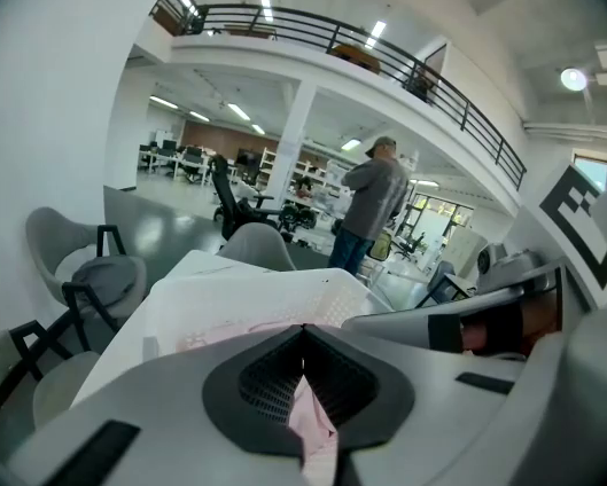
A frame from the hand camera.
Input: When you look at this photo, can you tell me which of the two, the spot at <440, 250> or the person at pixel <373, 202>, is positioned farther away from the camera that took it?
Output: The spot at <440, 250> is further.
